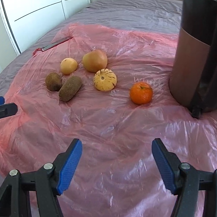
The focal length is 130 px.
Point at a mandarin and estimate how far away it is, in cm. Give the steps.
Pixel: (141, 93)
Endpoints: (129, 95), (152, 90)
Size in pixels = √((152 - 129)² + (95 - 90)²) = 24 px
True size ≈ 4.8 cm
Depth = focal length × true size / size in pixels = 130 × 4.8 / 24 = 26.0 cm
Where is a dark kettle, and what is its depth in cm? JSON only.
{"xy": [208, 50], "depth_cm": 14.1}
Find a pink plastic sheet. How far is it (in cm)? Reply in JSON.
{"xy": [112, 134], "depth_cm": 21.5}
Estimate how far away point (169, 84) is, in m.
0.30
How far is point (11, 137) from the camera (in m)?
0.21
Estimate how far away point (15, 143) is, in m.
0.20
